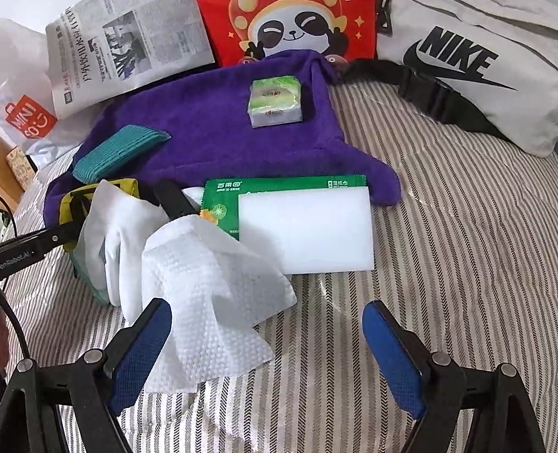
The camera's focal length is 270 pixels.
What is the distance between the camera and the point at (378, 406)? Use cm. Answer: 12.1cm
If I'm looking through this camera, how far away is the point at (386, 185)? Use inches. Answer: 7.4in
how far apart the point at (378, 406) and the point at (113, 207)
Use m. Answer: 0.227m
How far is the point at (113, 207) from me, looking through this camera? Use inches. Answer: 6.9in
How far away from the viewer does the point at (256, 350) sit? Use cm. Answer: 13.9cm
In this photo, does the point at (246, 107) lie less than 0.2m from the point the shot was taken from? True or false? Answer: False
